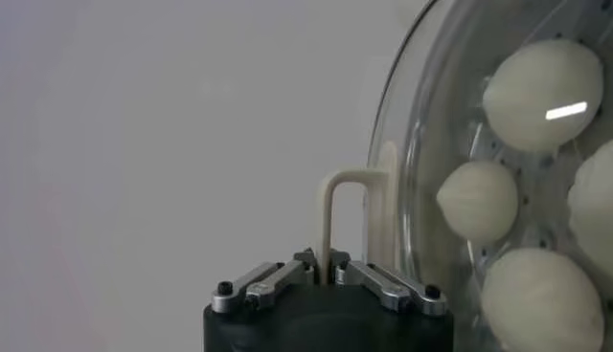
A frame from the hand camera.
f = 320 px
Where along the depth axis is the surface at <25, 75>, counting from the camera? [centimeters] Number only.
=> 54
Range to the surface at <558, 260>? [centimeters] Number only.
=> 19
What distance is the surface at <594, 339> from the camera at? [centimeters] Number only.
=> 16
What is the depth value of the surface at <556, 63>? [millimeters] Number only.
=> 209
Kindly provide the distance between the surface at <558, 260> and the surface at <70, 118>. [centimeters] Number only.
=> 67
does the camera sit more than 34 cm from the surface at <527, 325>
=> Nope.
